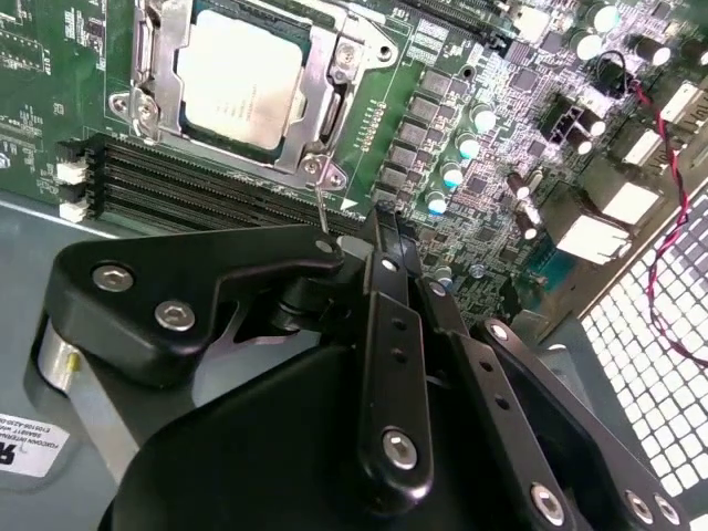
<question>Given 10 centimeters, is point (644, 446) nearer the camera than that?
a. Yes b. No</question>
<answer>b</answer>
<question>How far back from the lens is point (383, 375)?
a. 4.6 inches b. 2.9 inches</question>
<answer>b</answer>
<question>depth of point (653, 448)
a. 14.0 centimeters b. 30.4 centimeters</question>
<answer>a</answer>
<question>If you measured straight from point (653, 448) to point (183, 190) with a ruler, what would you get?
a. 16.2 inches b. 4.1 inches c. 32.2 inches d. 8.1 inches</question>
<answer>d</answer>
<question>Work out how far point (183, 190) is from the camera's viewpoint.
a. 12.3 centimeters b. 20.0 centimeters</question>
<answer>b</answer>
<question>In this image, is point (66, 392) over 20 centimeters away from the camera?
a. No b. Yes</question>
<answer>a</answer>
